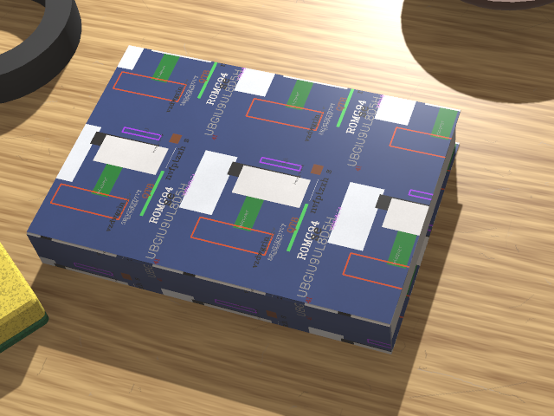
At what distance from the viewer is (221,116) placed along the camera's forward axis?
613 mm

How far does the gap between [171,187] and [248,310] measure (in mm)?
79

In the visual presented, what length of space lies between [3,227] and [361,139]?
210 mm

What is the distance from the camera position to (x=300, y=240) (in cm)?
56.1

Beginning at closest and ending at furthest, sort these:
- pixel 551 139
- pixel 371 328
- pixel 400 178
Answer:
pixel 371 328 → pixel 400 178 → pixel 551 139

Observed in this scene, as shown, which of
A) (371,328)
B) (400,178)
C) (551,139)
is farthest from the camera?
(551,139)

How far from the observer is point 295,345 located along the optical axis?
1.844 ft

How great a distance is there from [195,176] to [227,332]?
0.086 meters

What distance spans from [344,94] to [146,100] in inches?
4.44

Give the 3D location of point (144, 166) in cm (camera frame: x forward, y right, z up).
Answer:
(59.9, -7.3, 2.2)

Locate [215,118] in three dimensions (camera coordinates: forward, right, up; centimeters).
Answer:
(61.3, -3.4, 5.0)

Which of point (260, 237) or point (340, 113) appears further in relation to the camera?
point (340, 113)

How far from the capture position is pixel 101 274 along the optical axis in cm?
59.4

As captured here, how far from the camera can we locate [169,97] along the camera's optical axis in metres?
0.625

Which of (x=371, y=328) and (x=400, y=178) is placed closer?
(x=371, y=328)

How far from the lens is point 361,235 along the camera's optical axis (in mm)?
559

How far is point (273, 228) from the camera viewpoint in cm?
56.7

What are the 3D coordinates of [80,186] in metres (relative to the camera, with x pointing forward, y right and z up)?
(0.597, -0.107, 0.012)

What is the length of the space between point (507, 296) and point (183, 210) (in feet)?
0.572

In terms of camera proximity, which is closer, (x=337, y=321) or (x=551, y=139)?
(x=337, y=321)

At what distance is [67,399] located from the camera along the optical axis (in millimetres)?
560

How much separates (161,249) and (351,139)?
0.118 m

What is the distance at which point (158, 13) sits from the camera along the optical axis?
0.707 meters
